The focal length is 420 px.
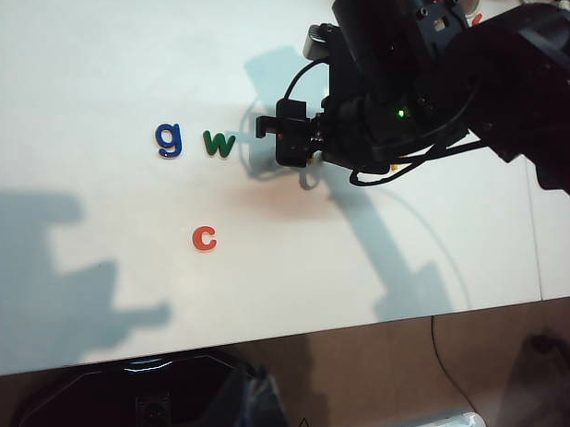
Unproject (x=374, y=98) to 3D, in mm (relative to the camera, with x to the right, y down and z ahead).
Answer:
(62, -80, 291)

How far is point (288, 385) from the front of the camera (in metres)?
1.08

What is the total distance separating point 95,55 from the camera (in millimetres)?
393

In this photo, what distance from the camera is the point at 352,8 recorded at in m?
0.26

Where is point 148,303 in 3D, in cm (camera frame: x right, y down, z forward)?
(-12.5, 8.2, 38.5)

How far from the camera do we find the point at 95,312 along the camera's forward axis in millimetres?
368

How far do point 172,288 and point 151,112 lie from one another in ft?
0.56

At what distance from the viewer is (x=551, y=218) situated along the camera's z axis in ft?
2.02

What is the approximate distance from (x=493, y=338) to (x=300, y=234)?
121.2 cm

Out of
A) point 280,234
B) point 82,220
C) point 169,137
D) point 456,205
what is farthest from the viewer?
point 456,205

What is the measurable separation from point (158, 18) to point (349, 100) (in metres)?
0.22

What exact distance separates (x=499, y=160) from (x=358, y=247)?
268mm

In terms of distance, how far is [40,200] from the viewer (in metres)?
0.36

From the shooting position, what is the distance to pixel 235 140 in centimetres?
43.7

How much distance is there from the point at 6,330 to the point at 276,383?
827mm

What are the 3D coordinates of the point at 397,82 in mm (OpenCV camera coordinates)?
(72, -84, 268)

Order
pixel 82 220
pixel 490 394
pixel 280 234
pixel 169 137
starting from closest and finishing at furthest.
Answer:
1. pixel 82 220
2. pixel 169 137
3. pixel 280 234
4. pixel 490 394

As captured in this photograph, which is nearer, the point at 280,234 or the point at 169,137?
the point at 169,137

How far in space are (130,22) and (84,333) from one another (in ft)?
0.96

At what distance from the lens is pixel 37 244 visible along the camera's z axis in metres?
0.36

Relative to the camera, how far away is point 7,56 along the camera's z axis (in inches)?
14.36

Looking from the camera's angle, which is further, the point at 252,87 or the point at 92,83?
the point at 252,87

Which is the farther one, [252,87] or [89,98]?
[252,87]
